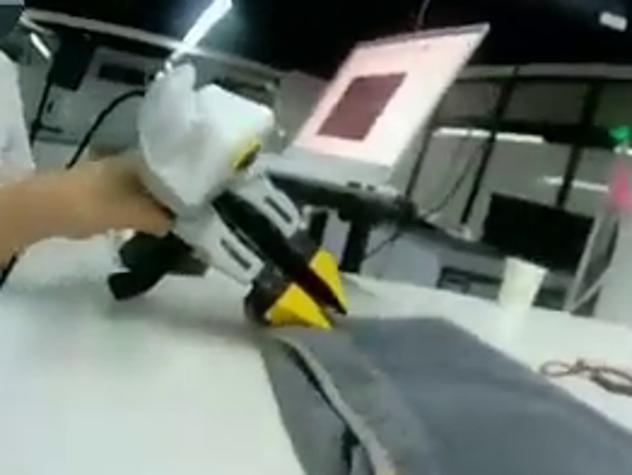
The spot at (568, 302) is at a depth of 2666 mm.
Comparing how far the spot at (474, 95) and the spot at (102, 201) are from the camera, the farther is the spot at (474, 95).
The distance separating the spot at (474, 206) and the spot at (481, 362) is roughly 4407 mm.
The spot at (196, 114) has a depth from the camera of 280 mm.
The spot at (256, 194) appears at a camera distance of 363 mm.
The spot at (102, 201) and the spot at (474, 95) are 5158 mm apart.
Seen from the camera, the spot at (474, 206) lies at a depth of 4593 mm.
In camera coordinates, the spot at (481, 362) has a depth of 406 mm.
